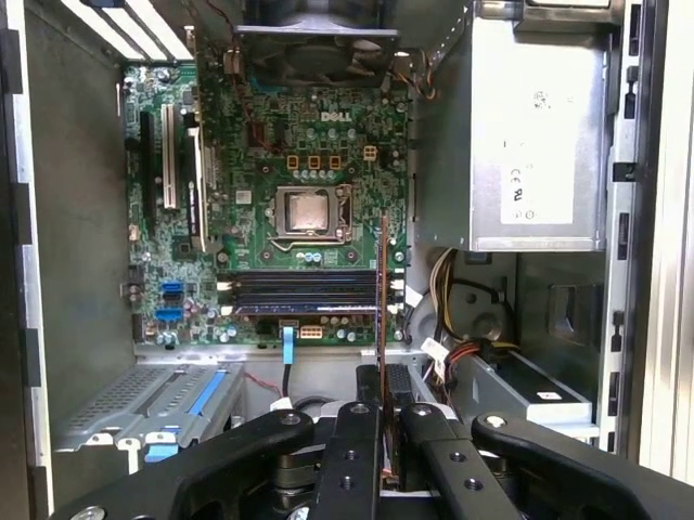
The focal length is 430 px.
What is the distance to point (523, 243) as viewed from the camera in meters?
0.25

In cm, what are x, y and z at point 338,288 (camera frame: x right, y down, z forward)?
(-0.8, 2.1, 38.1)

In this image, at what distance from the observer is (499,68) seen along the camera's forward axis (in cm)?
23.8

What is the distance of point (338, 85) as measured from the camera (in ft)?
1.06

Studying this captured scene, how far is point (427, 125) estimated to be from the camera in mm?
343

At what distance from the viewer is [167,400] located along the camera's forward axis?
30.8 cm

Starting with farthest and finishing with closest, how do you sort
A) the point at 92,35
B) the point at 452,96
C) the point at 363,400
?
the point at 92,35
the point at 452,96
the point at 363,400

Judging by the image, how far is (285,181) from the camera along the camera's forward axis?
1.236 ft

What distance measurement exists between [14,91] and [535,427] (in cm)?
27.5

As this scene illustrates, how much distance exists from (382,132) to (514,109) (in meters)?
0.15

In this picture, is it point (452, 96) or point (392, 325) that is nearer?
point (452, 96)

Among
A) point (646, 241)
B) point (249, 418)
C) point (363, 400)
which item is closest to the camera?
point (363, 400)

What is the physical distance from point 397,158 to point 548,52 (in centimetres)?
15.8

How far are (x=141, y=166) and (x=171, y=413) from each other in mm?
209

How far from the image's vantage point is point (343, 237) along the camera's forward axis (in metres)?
0.38

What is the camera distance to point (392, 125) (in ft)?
1.24

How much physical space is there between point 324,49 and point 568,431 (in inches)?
10.70

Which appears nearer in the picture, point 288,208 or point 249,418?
point 288,208

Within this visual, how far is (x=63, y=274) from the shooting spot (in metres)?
0.28

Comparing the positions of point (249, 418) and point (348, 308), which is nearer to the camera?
point (348, 308)

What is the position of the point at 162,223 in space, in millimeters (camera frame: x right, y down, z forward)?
(-163, -36, 375)

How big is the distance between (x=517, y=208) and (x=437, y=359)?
173 millimetres

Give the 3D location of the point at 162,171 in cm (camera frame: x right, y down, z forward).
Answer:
(-15.8, -7.9, 36.4)
